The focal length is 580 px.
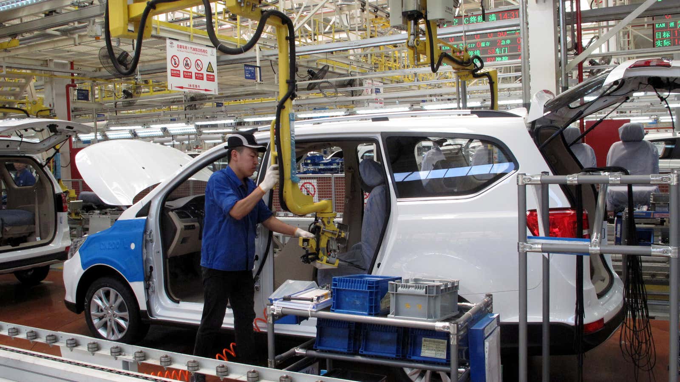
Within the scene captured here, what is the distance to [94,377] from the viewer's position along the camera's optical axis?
8.52 ft

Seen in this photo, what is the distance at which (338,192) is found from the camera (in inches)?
368

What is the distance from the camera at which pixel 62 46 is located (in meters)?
12.2

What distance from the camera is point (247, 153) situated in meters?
3.77

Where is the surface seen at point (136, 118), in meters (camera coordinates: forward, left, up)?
(20.42, 7.22, 2.58)

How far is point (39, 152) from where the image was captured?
7484mm

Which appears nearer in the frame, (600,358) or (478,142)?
(478,142)

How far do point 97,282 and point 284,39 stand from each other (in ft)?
9.08

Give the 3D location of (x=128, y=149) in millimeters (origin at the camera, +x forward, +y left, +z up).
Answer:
(5605, 2060, 403)

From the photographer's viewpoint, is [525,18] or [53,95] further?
[53,95]

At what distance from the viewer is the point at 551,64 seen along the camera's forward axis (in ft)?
21.7

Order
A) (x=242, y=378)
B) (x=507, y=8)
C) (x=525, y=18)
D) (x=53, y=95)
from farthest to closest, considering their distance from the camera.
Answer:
(x=53, y=95) → (x=507, y=8) → (x=525, y=18) → (x=242, y=378)

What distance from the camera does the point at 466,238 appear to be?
3395mm

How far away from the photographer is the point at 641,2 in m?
8.61

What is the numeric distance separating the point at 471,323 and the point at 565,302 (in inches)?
28.9

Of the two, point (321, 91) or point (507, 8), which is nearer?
point (507, 8)

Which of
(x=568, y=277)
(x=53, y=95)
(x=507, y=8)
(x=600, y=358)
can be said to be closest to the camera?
(x=568, y=277)

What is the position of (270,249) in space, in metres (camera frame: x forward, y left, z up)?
(4.10, 0.49, -0.42)

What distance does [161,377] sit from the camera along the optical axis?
2703 mm

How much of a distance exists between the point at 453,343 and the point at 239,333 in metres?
1.66

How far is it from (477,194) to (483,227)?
209mm

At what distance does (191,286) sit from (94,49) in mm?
11998

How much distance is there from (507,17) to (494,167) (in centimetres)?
690
